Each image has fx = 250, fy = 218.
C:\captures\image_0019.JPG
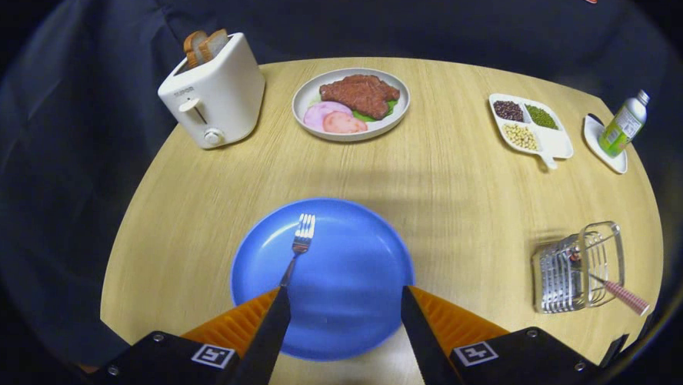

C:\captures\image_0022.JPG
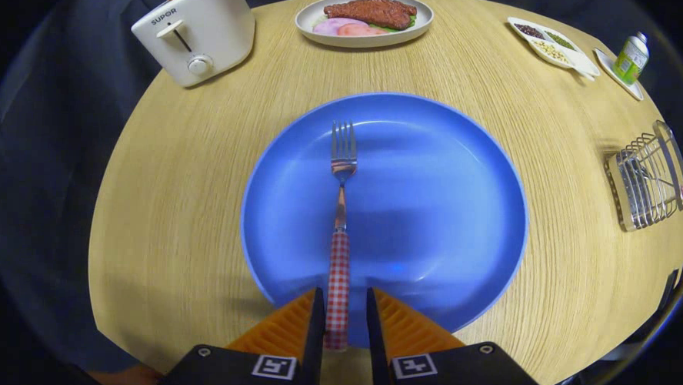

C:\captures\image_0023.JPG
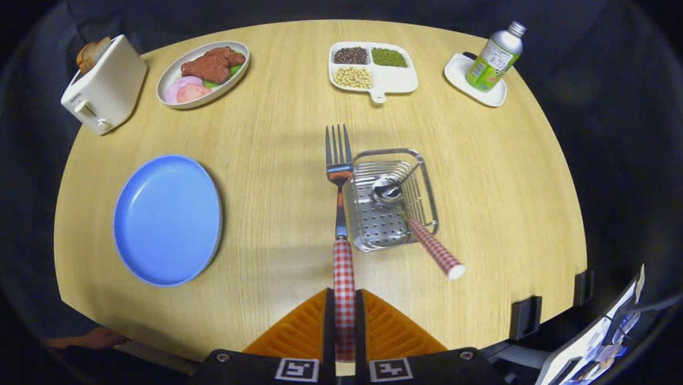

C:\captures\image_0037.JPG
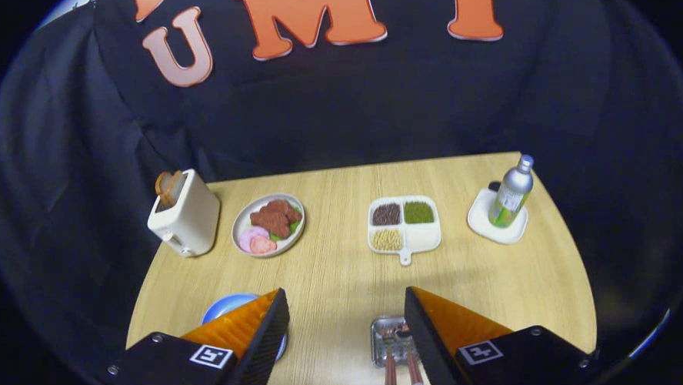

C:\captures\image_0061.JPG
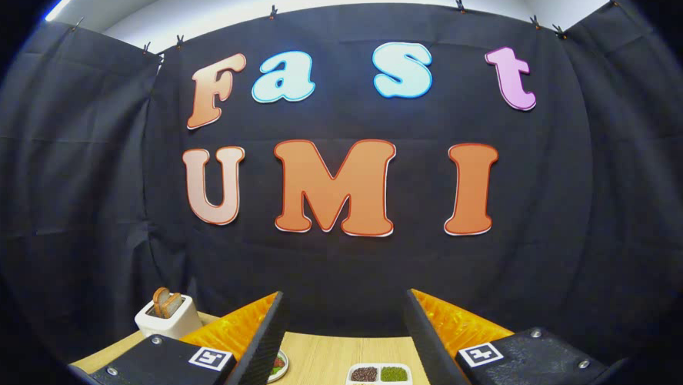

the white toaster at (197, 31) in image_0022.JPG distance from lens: 203 mm
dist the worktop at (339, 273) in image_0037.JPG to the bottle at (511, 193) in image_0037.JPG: 377 mm
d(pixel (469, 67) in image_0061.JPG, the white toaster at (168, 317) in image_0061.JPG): 1147 mm
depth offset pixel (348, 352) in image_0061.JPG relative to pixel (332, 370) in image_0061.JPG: 88 mm
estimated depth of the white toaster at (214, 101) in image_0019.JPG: 320 mm
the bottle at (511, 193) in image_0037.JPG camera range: 380 mm
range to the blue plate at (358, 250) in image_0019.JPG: 277 mm
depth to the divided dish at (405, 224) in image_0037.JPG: 530 mm
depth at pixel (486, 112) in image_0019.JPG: 385 mm
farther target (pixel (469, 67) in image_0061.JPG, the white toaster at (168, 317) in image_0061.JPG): Pixel (469, 67) in image_0061.JPG
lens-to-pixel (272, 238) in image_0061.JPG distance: 775 mm
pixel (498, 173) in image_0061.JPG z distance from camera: 623 mm
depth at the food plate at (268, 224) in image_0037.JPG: 598 mm
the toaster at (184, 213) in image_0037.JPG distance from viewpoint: 511 mm
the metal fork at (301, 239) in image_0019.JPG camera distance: 290 mm
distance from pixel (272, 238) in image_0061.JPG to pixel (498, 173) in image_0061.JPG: 723 mm
